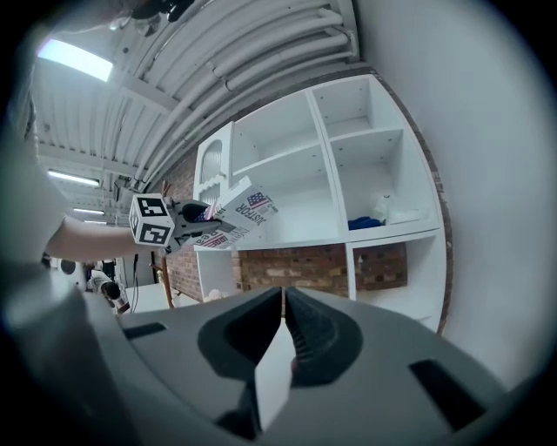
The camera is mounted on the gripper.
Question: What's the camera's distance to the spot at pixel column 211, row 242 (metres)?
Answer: Approx. 0.375 metres.

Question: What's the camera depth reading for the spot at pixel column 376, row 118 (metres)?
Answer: Approx. 0.422 metres.

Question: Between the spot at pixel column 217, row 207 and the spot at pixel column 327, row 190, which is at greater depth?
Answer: The spot at pixel column 327, row 190.

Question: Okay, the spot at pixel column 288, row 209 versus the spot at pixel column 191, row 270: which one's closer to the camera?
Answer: The spot at pixel column 288, row 209.

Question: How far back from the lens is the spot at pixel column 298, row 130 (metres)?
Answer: Approx. 0.664 metres.

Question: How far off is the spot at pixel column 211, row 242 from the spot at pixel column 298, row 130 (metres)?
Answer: Approx. 0.725 metres.

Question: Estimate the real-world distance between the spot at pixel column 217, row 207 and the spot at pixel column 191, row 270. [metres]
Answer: Approx. 1.257 metres.

